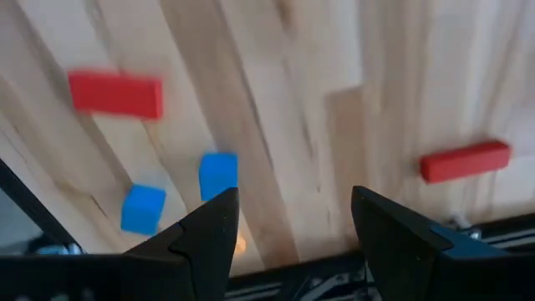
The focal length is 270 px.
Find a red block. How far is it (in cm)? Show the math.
Position in the image: (481, 158)
Edge pixels: (463, 149), (468, 175)
Size in the image = sqrt((468 - 463)^2 + (175 - 149)^2) = 26 px
Physical size ≈ 2.6 cm
Distance from the camera = focal length * physical size / size in the image = 270 * 2.6 / 26 = 27.0 cm
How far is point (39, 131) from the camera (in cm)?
22.4
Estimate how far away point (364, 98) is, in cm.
22.9
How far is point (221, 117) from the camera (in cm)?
22.9
